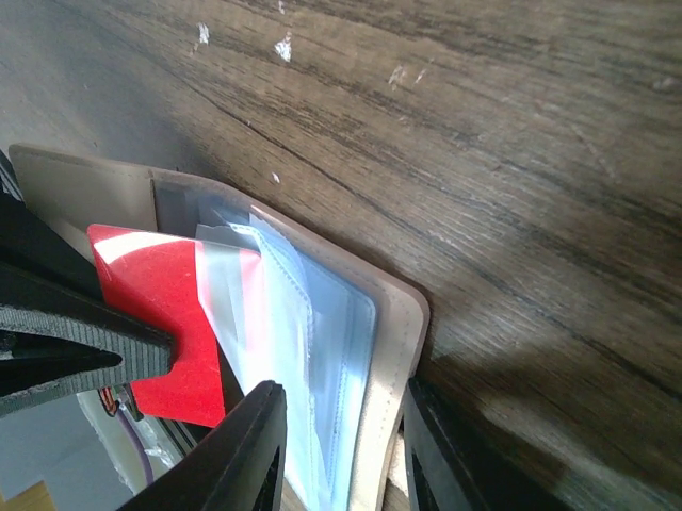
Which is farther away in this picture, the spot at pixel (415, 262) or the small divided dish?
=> Not in the image
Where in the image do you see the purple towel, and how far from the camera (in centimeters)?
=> Not visible
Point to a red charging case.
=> Not found
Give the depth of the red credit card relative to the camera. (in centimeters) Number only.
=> 13.0
